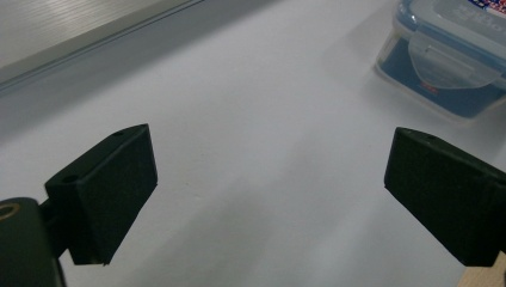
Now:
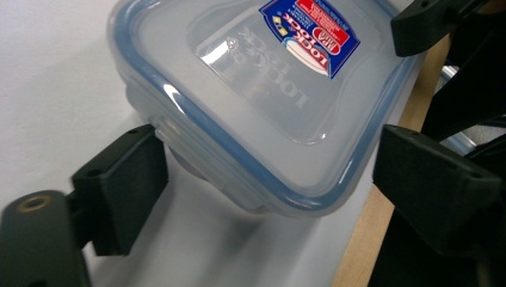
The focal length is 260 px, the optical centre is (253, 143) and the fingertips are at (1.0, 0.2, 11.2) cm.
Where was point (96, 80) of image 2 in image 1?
[274, 95]
